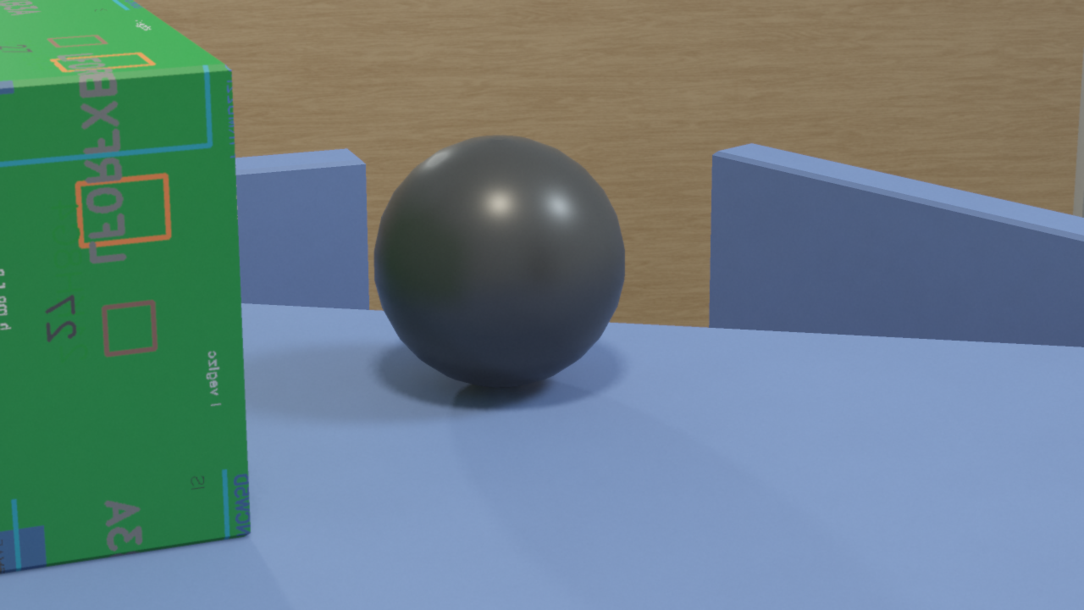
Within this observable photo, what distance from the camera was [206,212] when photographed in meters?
0.33

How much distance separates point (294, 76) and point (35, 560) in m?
4.09

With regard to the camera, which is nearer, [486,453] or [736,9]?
[486,453]

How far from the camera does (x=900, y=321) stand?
21.36 inches

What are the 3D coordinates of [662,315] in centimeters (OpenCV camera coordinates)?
(23.4, 2.1, 461.4)

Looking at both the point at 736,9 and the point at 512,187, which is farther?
the point at 736,9

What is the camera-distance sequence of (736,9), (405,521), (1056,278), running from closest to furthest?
(405,521) < (1056,278) < (736,9)

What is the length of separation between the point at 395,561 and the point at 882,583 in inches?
2.68

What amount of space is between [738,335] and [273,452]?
0.10 meters

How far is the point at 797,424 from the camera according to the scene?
390 mm

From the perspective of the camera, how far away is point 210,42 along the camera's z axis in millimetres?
4335

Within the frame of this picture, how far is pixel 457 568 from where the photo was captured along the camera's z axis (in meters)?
0.33

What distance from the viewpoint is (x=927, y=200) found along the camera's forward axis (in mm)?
531

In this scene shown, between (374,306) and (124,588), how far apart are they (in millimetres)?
4205

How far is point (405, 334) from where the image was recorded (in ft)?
1.30

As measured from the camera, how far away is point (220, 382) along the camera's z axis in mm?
336

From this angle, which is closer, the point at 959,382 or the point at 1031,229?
the point at 959,382

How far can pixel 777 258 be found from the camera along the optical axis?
0.57m

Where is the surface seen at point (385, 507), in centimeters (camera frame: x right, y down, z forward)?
(-2.3, 3.0, 35.6)

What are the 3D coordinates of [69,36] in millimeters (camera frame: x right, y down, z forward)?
(-68, -39, 344)

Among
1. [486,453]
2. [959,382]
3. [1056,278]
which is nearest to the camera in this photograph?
[486,453]

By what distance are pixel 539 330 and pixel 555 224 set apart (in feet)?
0.06

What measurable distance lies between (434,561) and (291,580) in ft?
0.07
